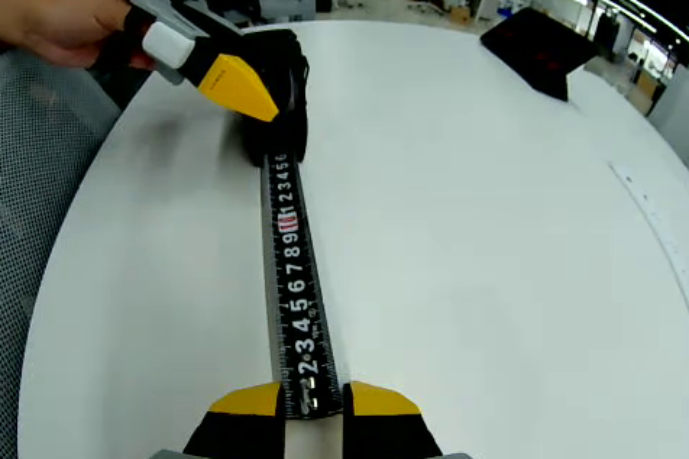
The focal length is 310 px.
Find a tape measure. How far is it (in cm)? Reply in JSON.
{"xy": [300, 333], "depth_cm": 12.4}
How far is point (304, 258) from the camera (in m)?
0.151
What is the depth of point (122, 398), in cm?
11.6
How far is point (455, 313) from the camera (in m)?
0.146
